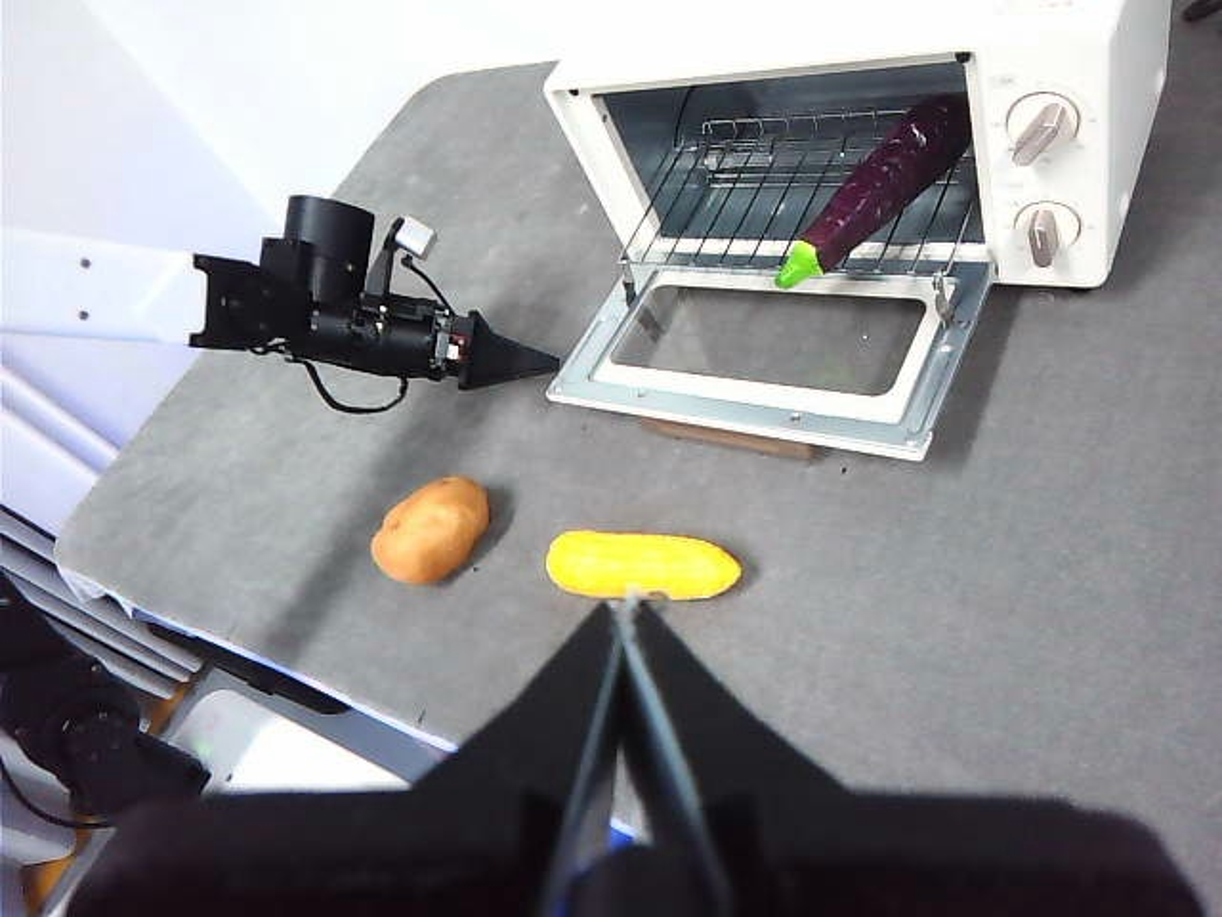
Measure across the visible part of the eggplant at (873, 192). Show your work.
Actual size ≈ 4.2 cm
Edges: (850, 172), (899, 215)
Size in pixels = sqrt((899 - 850)^2 + (215 - 172)^2) = 65 px
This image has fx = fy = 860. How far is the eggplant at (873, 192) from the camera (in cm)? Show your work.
Depth = focal length * actual size / size in pixels = 860 * 4.2 / 65 = 55.6 cm
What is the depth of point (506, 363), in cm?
71.5
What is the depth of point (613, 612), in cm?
12.4
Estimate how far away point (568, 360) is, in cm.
74.2
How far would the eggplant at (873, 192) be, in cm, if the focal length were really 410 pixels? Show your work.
Depth = focal length * actual size / size in pixels = 410 * 4.2 / 65 = 26.5 cm
